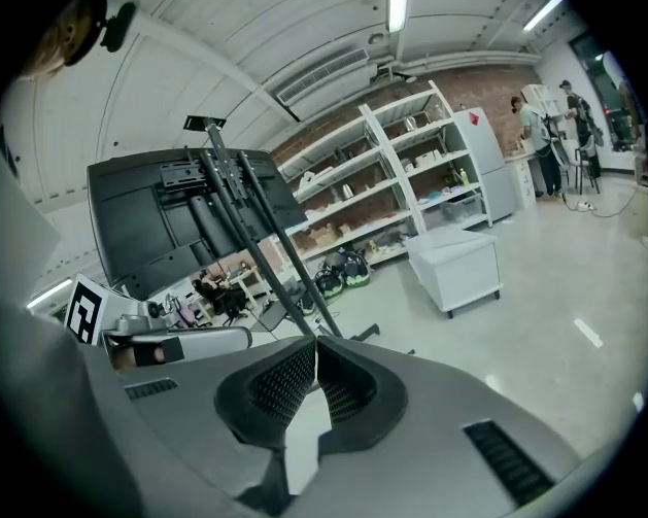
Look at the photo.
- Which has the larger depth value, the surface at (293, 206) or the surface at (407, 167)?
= surface at (407, 167)
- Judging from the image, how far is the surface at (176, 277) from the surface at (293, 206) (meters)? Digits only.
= 0.866
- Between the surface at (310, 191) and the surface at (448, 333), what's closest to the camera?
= surface at (448, 333)
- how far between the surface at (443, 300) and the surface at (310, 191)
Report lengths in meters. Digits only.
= 2.100
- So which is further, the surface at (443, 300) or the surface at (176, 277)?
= surface at (443, 300)
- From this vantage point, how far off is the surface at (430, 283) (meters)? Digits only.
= 1.068
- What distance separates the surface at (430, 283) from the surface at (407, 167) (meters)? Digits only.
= 1.552
